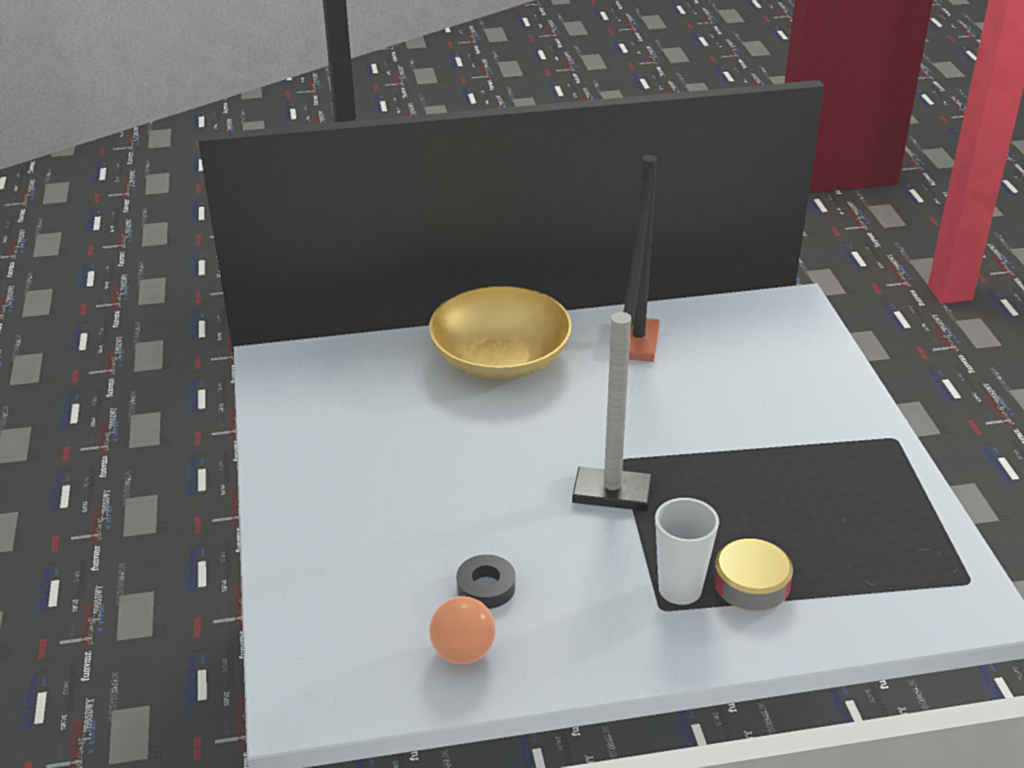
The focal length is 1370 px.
So which is further, the ball seen at column 462, row 630 or the point at column 654, row 343?

the point at column 654, row 343

Check the photo: how much farther is the point at column 113, row 548 than the can seen at column 753, row 574 (cm)? Roughly is fine. Say it as you would aloud.

ninety-five centimetres

For the cup seen at column 684, row 555 and the point at column 660, row 9, whose distance to the camera is larger?

the point at column 660, row 9

does the point at column 65, row 661 exceed 290 centimetres in distance from the camera
Answer yes or no.

no

What depth does the camera see the point at column 458, row 320 at (cm)? Roughly is fine. Say it as you would aloud.

one hundred ninety-one centimetres

Now find how far the cup seen at column 684, row 555 is from the ball seen at column 462, row 630. (in cm) Roughly is fine. Say it as you would aloud.

twenty-five centimetres

how far away is the point at column 675, row 489 from the camera in this shot
(in cm) Roughly is fine. Say it as you would aloud.

one hundred sixty-six centimetres

